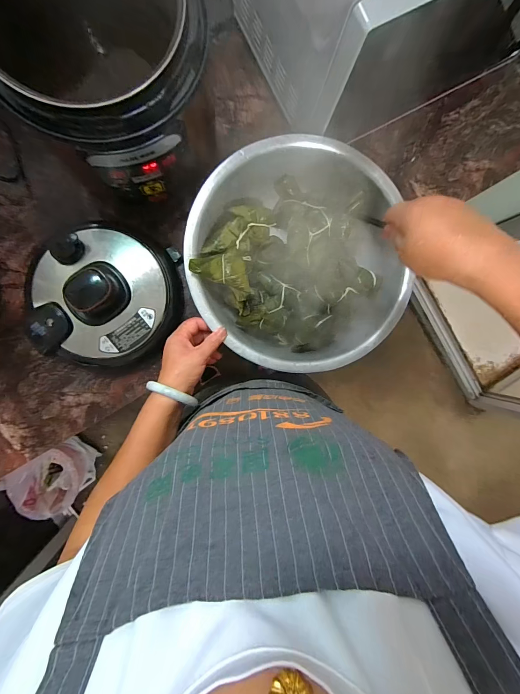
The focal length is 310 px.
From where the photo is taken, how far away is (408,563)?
0.190 m

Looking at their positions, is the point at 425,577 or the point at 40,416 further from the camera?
the point at 40,416

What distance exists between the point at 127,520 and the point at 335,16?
1.791ft

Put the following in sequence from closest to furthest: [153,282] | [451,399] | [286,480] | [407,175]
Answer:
[286,480] → [153,282] → [407,175] → [451,399]

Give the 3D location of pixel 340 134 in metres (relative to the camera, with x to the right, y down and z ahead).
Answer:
(0.169, -0.446, 0.644)

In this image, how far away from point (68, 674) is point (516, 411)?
5.041ft

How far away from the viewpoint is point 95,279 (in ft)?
1.605

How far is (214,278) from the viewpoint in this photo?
47.0 cm

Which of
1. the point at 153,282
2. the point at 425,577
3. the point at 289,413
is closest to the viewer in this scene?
the point at 425,577

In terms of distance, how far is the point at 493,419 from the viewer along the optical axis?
1311mm

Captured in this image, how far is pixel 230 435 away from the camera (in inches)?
11.63

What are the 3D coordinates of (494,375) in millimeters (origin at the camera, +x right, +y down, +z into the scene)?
(1036, 127, 1351)

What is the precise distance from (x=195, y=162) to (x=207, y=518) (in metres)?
0.553

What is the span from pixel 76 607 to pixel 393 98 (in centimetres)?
84.6

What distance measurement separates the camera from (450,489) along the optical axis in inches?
59.25

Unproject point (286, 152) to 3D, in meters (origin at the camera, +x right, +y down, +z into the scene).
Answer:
(0.040, -0.298, 0.469)

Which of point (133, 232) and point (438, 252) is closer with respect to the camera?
point (438, 252)

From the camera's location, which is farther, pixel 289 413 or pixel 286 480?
pixel 289 413

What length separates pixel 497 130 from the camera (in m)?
0.620

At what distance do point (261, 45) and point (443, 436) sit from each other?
5.258 ft

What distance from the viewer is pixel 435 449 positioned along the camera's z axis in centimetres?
150.2

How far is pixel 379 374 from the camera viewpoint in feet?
4.805

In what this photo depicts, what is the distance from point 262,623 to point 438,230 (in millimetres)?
323
